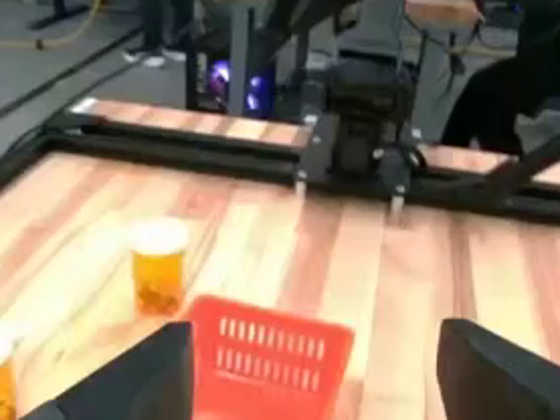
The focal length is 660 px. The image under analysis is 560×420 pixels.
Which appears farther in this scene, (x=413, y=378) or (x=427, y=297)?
(x=427, y=297)

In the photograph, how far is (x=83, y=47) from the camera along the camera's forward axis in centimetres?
394.4

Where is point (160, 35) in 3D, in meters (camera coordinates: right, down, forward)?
(-0.664, -0.966, 3.652)

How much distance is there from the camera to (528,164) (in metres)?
0.70

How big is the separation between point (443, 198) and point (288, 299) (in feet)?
0.84

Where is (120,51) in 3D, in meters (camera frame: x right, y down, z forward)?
(-0.945, -0.933, 3.876)

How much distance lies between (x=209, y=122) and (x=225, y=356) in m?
0.49

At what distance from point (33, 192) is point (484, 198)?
485mm

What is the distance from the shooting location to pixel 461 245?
2.168ft

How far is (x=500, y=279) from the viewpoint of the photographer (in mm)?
612

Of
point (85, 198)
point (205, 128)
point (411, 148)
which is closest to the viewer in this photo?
point (85, 198)

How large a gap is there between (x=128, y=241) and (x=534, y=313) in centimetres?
37.2

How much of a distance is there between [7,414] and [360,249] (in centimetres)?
35.8

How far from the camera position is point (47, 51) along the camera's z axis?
153.87 inches

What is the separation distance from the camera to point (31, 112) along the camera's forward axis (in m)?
3.04

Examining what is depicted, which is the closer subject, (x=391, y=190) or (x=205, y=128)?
(x=391, y=190)

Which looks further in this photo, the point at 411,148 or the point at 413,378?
the point at 411,148

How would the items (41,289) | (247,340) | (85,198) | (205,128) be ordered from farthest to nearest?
(205,128), (85,198), (41,289), (247,340)

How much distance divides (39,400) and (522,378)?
413 millimetres

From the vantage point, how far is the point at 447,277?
1.996 ft

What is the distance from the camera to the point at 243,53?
2.12 meters

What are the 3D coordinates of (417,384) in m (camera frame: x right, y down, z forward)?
(0.100, 0.128, 0.475)

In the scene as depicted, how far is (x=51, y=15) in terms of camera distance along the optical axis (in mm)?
4476
